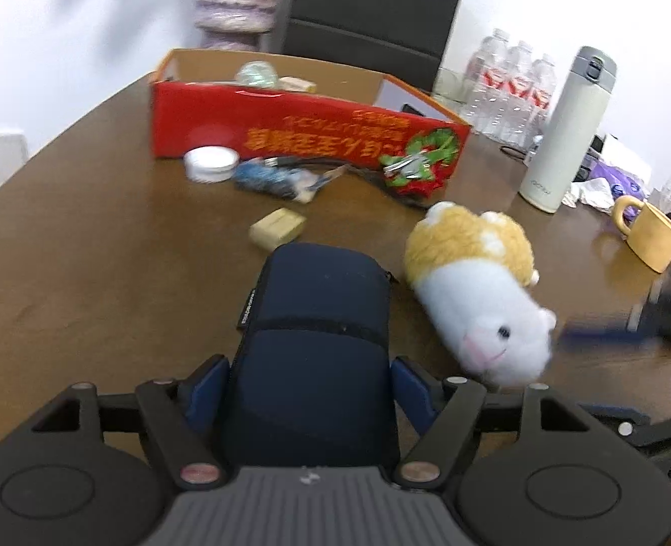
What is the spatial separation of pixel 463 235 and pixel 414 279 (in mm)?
38

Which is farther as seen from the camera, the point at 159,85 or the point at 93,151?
the point at 93,151

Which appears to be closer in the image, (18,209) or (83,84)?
(18,209)

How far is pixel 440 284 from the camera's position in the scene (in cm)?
19.7

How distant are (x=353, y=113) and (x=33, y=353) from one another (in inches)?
11.99

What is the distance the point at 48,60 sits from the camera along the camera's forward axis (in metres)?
0.503

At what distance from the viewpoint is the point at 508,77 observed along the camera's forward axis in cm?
59.8

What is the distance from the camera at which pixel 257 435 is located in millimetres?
112

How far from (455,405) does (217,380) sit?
76 millimetres

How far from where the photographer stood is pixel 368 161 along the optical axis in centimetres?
36.2

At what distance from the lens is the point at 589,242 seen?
1.381 ft

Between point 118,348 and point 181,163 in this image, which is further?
point 181,163

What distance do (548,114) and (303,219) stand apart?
2.253 feet

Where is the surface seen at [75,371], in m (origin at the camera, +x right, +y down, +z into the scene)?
(-0.117, 0.045, 0.137)

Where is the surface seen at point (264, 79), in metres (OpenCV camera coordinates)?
(-0.085, -0.240, 0.418)

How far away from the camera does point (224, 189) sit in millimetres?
281

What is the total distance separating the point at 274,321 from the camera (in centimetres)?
14.3

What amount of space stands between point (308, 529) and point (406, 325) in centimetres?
17.6

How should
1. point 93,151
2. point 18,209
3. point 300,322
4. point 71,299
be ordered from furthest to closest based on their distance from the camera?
point 93,151
point 18,209
point 71,299
point 300,322

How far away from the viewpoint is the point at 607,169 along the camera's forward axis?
610mm

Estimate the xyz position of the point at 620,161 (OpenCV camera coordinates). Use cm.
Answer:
(62.0, -23.6, 61.1)

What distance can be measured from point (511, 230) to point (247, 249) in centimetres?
16.7

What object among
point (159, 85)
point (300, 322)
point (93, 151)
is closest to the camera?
point (300, 322)
